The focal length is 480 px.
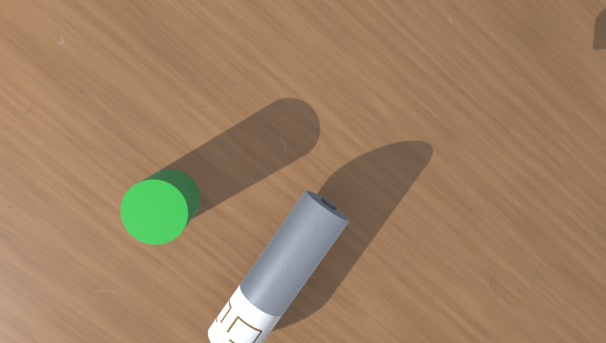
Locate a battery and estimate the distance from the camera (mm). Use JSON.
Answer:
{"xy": [278, 275], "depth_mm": 179}

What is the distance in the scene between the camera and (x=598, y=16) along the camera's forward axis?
0.622 ft

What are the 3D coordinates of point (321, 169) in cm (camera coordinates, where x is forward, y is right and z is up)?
(19.5, 0.8, 0.1)

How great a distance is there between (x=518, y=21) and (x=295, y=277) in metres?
0.134

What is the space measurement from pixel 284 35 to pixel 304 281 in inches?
3.78

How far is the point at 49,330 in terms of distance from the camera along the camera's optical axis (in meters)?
0.200

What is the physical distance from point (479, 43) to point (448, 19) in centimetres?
1.6

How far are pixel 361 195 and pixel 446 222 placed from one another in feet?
0.125

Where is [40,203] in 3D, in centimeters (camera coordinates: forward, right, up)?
(19.2, -10.6, -1.3)

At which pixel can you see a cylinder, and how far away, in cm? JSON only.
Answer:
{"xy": [160, 206], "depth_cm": 16.9}

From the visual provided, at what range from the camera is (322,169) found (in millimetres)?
195

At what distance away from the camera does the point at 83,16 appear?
0.598 feet

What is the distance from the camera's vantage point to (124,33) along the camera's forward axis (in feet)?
0.603

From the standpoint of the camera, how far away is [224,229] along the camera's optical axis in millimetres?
197

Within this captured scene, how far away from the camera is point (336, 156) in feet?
0.637

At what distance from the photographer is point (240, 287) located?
0.187m
